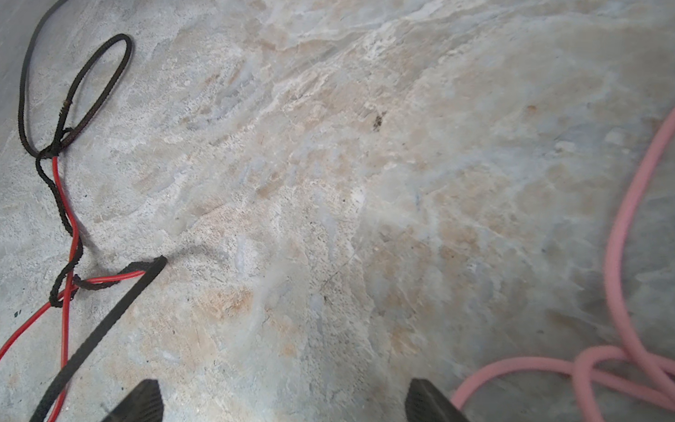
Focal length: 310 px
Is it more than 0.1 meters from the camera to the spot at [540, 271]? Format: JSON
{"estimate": true}
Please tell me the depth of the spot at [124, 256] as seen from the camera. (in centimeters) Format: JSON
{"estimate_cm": 18.2}
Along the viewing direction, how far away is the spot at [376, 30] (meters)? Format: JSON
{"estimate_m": 0.192}
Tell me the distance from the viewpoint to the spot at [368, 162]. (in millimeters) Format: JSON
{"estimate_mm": 166}
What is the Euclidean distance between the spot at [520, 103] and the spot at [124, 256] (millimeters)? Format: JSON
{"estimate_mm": 233}
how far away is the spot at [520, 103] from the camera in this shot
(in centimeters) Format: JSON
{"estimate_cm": 16.0}
